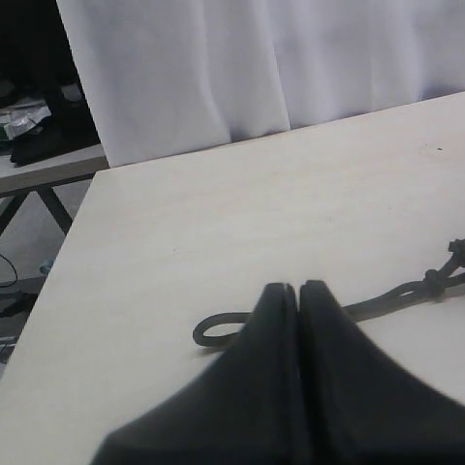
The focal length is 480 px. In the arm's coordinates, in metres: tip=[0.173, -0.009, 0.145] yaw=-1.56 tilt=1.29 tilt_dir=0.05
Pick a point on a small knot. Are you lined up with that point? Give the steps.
Small knot: at (434, 283)
Going straight down, the gripper lands: below the image
Offset right in the image: about 0.085 m
Offset up in the image: about 0.190 m
Image right, in the arm's axes = (cos(yaw), sin(yaw)) = (cos(-1.56), sin(-1.56)) = (0.011, -1.000)
Image up, in the arm's axes = (-sin(yaw), cos(yaw)) = (1.000, 0.011)
Move = offset right * image right + offset up * image up = 0.085 * (0.011, -1.000) + 0.190 * (1.000, 0.011) = (0.191, -0.083) m
New position = tip + move = (0.173, -0.009) + (0.191, -0.083) = (0.364, -0.092) m
Length of the move = sqrt(0.191^2 + (-0.083)^2) = 0.208 m
Lined up (within 0.02 m)? 0.208 >= 0.02, so no
